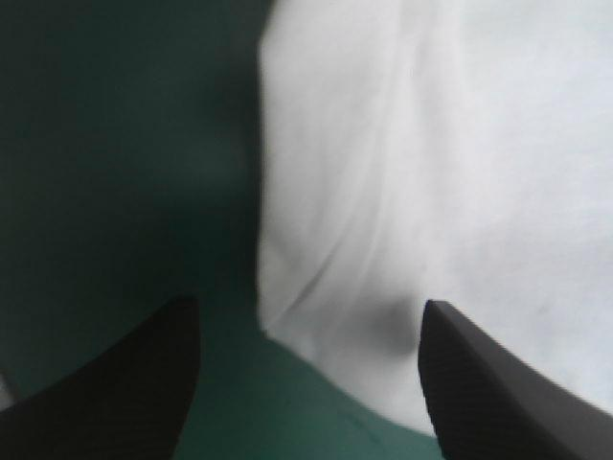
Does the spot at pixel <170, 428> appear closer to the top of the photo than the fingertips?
no
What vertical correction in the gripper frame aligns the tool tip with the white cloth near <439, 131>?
1.9 in up
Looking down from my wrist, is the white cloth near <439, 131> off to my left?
no
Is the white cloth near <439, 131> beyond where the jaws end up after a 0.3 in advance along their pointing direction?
yes
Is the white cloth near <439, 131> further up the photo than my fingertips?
yes
